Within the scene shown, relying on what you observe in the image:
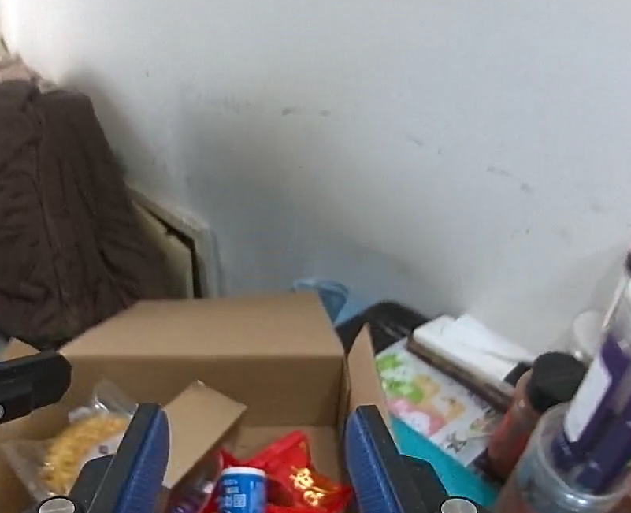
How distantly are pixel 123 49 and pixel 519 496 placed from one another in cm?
106.7

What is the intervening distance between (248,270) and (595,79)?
2.165ft

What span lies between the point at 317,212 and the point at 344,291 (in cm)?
11.6

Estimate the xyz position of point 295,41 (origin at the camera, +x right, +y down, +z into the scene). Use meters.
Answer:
(-0.021, -0.277, 0.583)

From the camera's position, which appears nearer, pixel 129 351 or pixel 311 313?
pixel 129 351

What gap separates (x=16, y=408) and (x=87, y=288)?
0.76m

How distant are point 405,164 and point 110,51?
2.735 feet

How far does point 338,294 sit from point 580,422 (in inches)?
17.71

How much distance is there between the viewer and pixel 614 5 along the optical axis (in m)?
0.30

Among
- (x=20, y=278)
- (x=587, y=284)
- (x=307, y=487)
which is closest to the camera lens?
(x=307, y=487)

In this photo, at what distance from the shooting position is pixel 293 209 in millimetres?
712

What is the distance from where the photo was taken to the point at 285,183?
0.70m

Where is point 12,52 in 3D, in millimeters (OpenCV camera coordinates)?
(-1376, -989, 1800)

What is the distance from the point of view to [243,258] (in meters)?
0.87

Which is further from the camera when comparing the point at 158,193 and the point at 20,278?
the point at 158,193

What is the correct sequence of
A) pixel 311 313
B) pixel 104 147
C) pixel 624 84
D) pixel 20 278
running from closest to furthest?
pixel 624 84 < pixel 311 313 < pixel 20 278 < pixel 104 147

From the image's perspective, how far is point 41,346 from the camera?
73.9 cm

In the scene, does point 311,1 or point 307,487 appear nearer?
point 307,487

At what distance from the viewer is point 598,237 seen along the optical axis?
0.39m

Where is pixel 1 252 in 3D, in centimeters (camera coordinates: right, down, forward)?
(-50.5, -1.3, 66.9)

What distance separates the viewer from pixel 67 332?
30.28 inches

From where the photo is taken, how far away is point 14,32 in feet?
5.59

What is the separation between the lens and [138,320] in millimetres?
468
